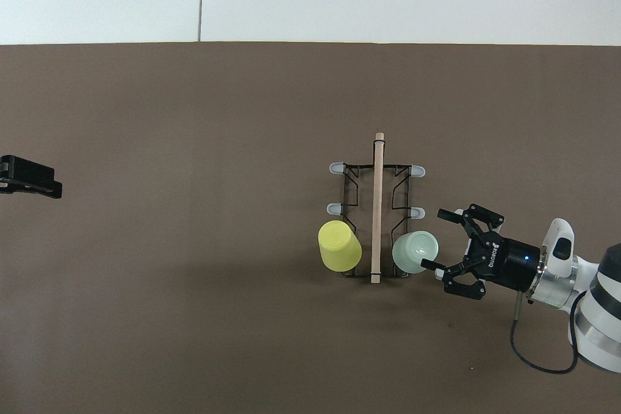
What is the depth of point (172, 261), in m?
0.843
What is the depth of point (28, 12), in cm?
91.9
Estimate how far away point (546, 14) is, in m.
0.913
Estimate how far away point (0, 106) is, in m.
0.886
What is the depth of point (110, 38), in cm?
91.3
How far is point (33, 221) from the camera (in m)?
0.853
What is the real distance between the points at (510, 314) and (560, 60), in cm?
55.0
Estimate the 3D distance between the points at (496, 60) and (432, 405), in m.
0.725
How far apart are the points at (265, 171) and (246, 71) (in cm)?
22.0
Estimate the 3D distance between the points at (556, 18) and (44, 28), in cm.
112.0
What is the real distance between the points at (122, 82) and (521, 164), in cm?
86.3
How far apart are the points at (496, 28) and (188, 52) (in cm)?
66.5
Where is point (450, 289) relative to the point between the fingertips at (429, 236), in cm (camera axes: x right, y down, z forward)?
2.8, 8.1, -2.9
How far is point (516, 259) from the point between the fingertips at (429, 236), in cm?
13.7
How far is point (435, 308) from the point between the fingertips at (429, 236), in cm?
22.5
